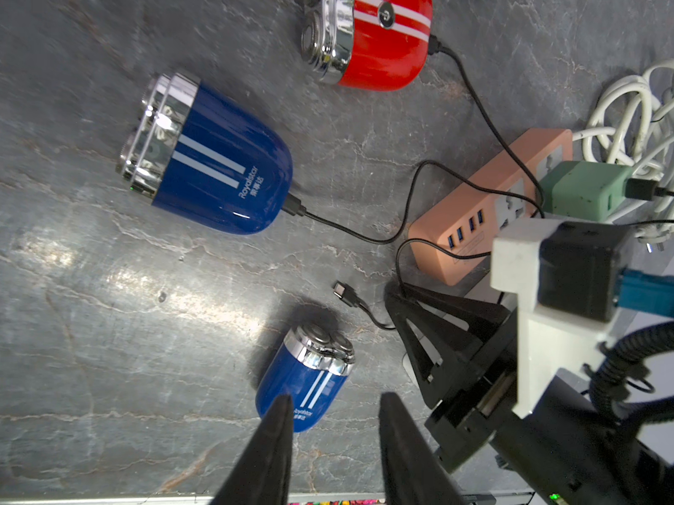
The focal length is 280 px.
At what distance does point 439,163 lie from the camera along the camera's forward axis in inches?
8.60

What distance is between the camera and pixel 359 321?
0.771 ft

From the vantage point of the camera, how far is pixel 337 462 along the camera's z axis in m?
0.280

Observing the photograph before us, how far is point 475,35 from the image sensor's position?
0.203 metres

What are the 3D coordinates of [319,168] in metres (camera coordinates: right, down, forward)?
(-0.011, -0.050, 0.179)

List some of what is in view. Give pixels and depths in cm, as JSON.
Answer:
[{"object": "red shaver", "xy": [374, 44], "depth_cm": 13.8}, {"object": "plugged-in blue shaver", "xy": [212, 160], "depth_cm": 12.0}]

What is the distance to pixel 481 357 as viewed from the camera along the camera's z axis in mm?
164

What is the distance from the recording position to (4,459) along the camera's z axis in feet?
0.486

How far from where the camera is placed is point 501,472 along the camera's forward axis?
501 mm

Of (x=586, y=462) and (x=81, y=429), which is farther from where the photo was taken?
(x=81, y=429)

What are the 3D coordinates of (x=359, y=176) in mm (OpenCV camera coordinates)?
(15, -49, 194)

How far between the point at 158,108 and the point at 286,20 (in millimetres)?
85

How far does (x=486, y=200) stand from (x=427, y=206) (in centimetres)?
4.2

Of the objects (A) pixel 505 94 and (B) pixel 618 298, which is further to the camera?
(A) pixel 505 94

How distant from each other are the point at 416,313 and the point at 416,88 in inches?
5.71

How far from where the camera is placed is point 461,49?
0.201 metres

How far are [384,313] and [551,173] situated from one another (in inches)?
6.89

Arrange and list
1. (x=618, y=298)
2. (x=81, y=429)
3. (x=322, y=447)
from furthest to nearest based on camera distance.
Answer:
1. (x=322, y=447)
2. (x=81, y=429)
3. (x=618, y=298)
